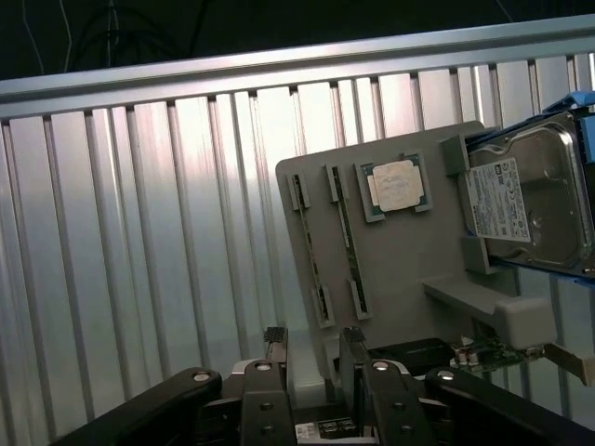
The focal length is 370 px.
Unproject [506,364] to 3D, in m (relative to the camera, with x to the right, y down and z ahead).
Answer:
(0.162, 0.106, 0.281)

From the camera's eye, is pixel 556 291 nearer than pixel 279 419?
No

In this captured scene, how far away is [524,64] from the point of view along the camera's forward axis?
0.361 meters

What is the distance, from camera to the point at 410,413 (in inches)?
3.23

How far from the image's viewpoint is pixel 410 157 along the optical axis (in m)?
0.340

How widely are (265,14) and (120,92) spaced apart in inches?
37.44

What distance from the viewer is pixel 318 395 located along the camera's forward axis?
357 mm

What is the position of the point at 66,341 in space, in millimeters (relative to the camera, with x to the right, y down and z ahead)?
(-225, 111, 354)

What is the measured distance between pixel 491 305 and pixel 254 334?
0.695 ft

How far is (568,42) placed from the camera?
362 millimetres

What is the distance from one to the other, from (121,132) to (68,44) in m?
1.143

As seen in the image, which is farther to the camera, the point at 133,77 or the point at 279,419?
the point at 133,77

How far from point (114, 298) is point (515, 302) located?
1.112ft

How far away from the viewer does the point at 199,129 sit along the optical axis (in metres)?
0.354

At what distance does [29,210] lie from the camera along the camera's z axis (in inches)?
13.85

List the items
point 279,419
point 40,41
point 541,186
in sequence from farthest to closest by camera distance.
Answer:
1. point 40,41
2. point 541,186
3. point 279,419

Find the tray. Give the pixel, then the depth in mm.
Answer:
(409, 259), 352 mm

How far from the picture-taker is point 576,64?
36.4 cm
